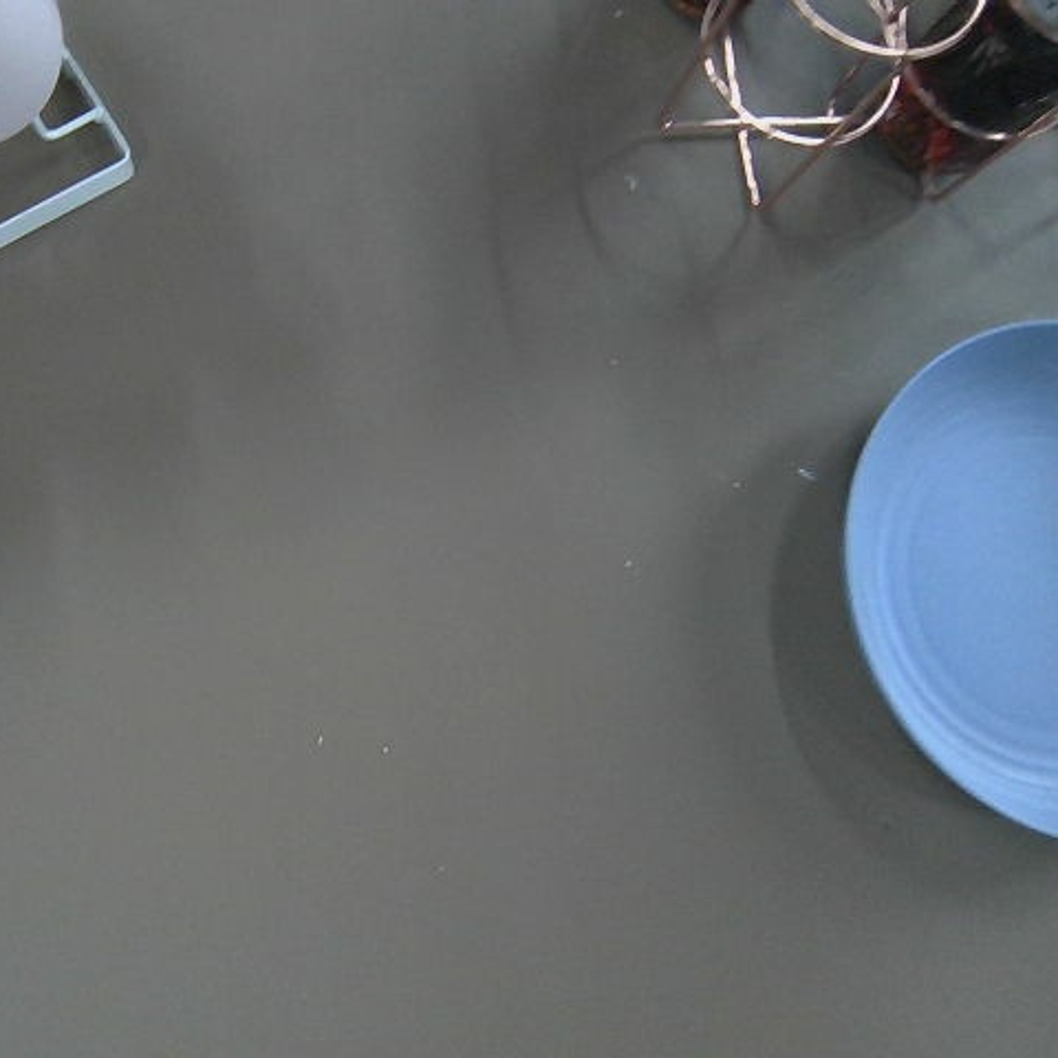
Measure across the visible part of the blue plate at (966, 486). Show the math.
Real span: about 19.3 cm
Opposite edges: (964, 342), (964, 787)
Span in pixels = 787 - 342 = 445 px
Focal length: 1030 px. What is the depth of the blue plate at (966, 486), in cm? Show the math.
Depth = focal length * real span / span in pixels = 1030 * 19.3 / 445 = 44.7 cm
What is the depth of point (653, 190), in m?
0.48
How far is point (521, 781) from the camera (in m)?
0.42
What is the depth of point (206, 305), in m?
0.45
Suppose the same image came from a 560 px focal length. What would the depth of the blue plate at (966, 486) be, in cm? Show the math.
Depth = focal length * real span / span in pixels = 560 * 19.3 / 445 = 24.3 cm
